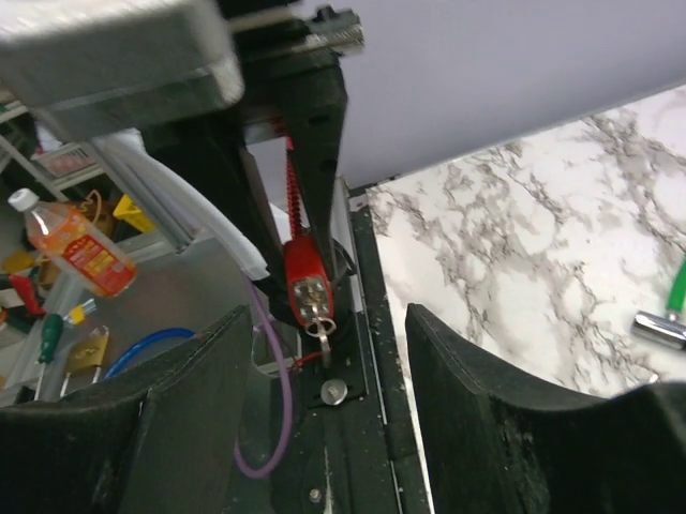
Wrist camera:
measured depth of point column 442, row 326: 119 millimetres
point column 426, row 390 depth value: 110 millimetres
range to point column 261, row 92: 139 millimetres
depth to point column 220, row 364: 106 millimetres
